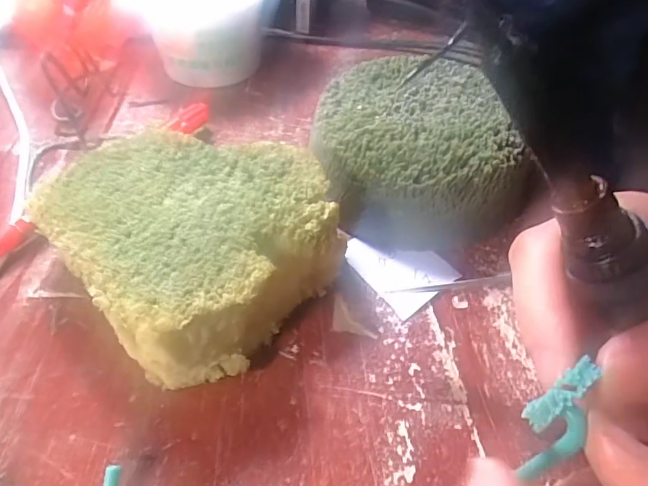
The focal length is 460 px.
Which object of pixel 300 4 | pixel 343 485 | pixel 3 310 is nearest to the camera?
pixel 343 485

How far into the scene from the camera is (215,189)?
18.3cm

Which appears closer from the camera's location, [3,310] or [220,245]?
[220,245]

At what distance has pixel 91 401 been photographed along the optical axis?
0.549 ft

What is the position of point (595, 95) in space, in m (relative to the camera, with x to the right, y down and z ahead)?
(0.376, -0.204, 0.644)

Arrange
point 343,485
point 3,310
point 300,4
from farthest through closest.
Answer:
1. point 300,4
2. point 3,310
3. point 343,485

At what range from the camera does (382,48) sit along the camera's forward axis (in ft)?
1.130

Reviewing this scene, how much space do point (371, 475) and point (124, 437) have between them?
8.5 centimetres

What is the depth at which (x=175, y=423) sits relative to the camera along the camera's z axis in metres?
0.164

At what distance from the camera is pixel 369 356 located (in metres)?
0.182

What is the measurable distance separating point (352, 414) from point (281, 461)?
0.029 metres

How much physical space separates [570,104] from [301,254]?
24.25 inches

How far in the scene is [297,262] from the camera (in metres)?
0.177

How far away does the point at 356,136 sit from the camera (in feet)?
0.672

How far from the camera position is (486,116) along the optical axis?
21.5 cm

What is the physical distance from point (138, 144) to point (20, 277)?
0.255 feet

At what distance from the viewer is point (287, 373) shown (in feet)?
0.582

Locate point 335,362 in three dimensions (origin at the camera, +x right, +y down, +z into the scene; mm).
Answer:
(5, 46, 181)

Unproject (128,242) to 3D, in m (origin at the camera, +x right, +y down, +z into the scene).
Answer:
(-0.068, 0.000, 0.162)

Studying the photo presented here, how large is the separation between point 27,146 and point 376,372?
0.226 metres

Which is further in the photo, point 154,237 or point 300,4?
point 300,4

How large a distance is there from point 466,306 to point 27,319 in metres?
0.182

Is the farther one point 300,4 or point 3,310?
point 300,4
